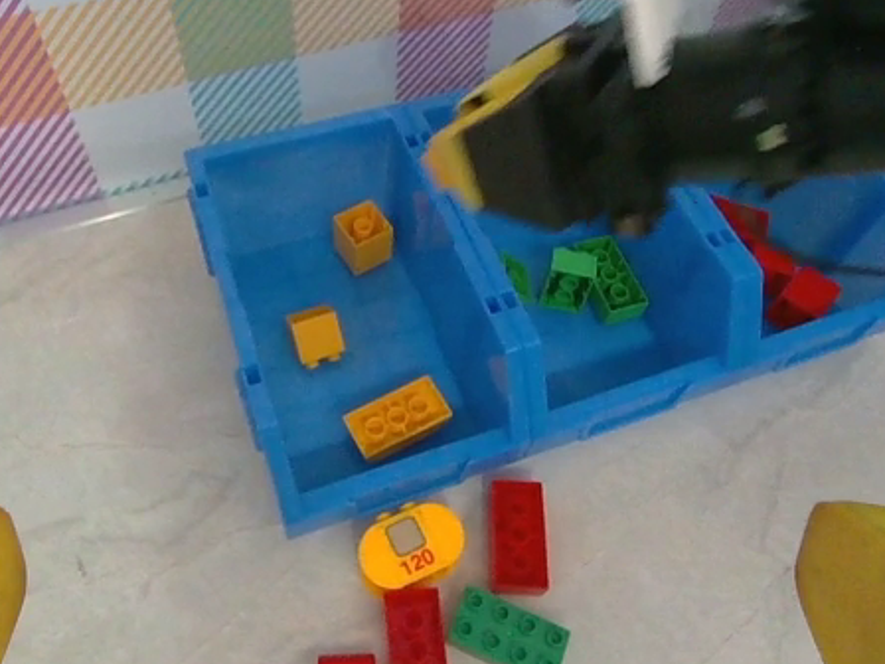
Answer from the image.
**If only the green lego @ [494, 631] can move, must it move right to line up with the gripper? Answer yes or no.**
No

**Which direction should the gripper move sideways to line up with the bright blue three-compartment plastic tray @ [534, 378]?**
right

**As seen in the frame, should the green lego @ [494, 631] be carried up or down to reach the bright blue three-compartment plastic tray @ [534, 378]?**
up

